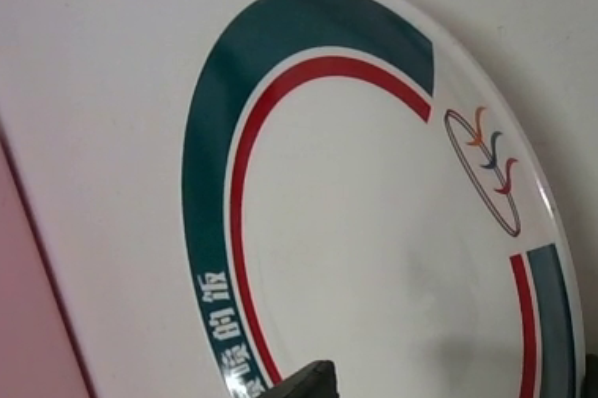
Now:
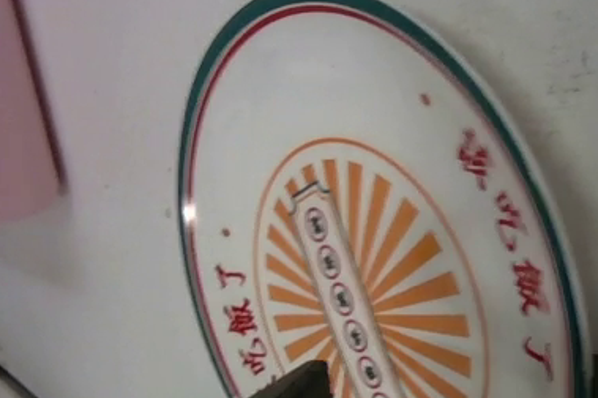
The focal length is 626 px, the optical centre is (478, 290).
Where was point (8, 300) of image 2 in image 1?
out of view
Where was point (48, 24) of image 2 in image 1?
out of view
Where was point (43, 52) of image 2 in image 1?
out of view
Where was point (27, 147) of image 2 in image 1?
out of view
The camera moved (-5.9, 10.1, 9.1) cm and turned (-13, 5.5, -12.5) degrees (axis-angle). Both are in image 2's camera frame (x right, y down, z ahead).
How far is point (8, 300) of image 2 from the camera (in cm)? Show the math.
Match in image 1: out of view, so can't triangulate
Estimated depth ≈ 54.8 cm
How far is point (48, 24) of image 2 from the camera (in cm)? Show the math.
Match in image 1: out of view, so can't triangulate
Estimated depth ≈ 31.2 cm
